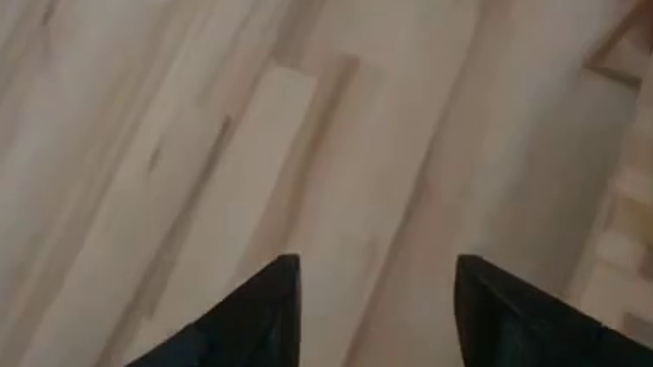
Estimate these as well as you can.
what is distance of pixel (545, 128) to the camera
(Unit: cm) 39.5
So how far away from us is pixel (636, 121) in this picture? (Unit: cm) 22.4
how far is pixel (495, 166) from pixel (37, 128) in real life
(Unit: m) 0.342
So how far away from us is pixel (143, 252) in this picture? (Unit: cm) 39.7
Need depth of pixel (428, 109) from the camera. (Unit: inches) 16.0
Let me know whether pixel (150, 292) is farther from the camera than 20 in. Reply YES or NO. NO
